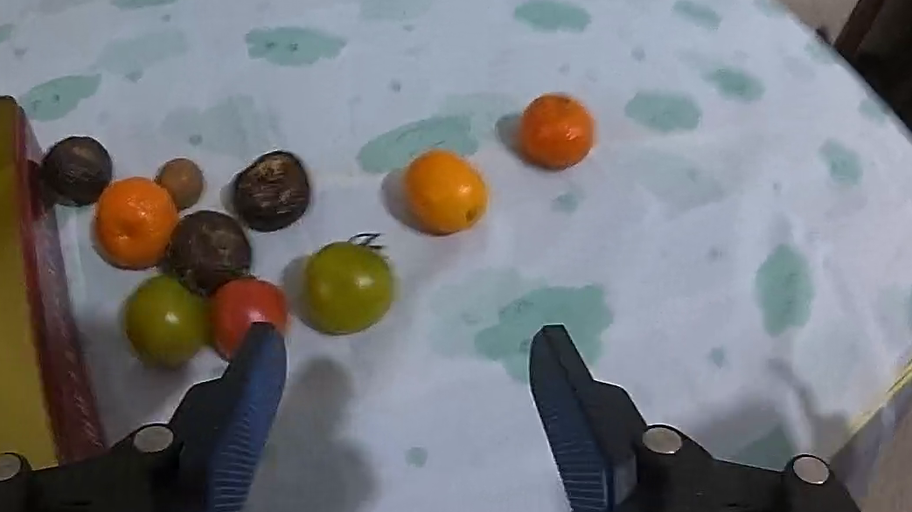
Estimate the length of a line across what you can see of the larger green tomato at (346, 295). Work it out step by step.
Real size ≈ 3.7 cm
Edges: (325, 246), (361, 331)
Apparent size = √((361 - 325)² + (331 - 246)²) = 92 px
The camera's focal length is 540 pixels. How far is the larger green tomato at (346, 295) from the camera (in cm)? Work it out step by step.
Distance = focal length × real size / apparent size = 540 × 3.7 / 92 = 21.7 cm
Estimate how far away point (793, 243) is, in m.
0.28
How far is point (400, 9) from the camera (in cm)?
38.3
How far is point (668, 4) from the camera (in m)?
0.46
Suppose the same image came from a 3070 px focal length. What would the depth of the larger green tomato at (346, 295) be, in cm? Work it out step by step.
Distance = focal length × real size / apparent size = 3070 × 3.7 / 92 = 123.5 cm
